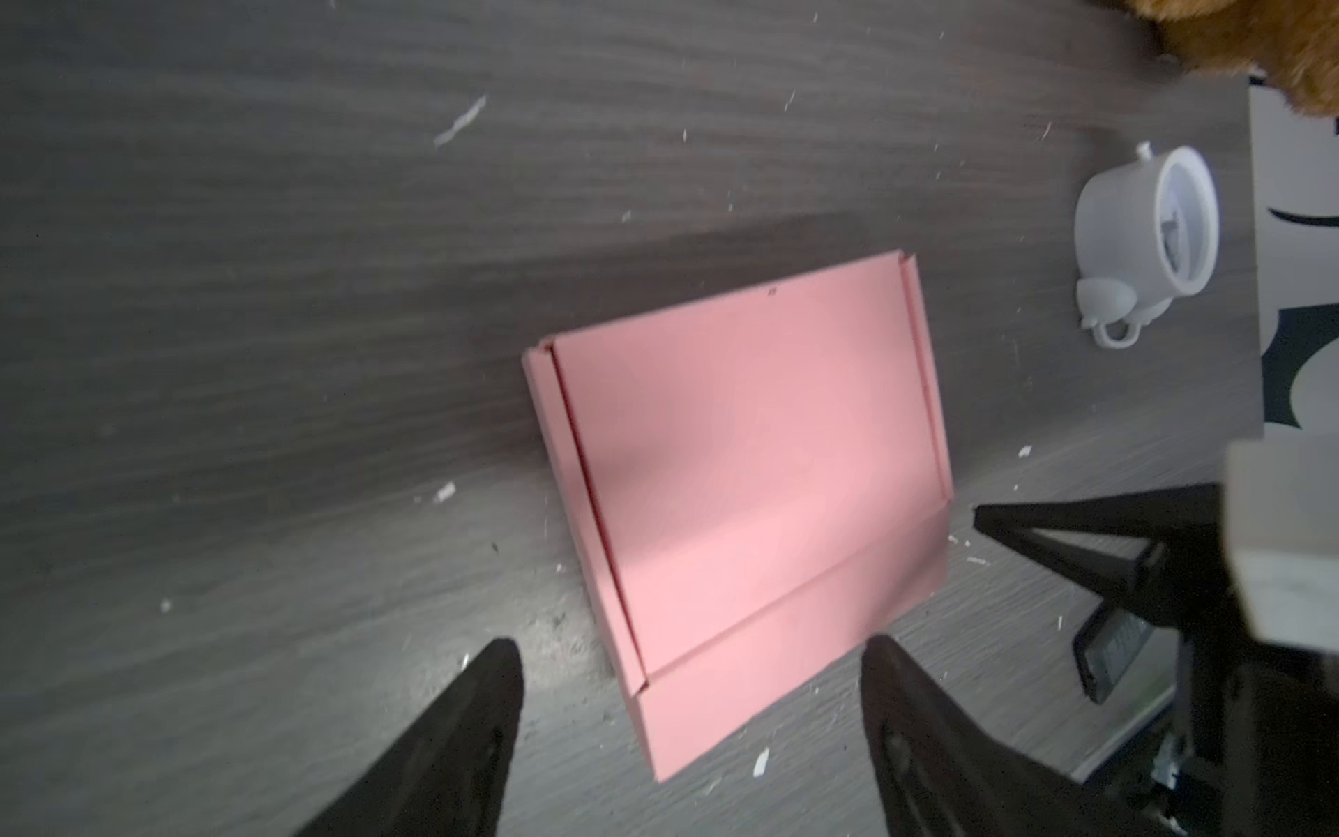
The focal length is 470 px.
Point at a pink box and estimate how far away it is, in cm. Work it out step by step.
Position in the image: (741, 420)
Opposite edges: (715, 297), (813, 673)
Size in pixels = sqrt((813 - 715)^2 + (673 - 297)^2) = 389 px
True size ≈ 13.4 cm
Depth = focal length * true size / size in pixels = 470 * 13.4 / 389 = 16.2 cm
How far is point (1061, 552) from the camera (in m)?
0.201
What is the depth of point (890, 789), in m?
0.083
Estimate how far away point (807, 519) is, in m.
0.168
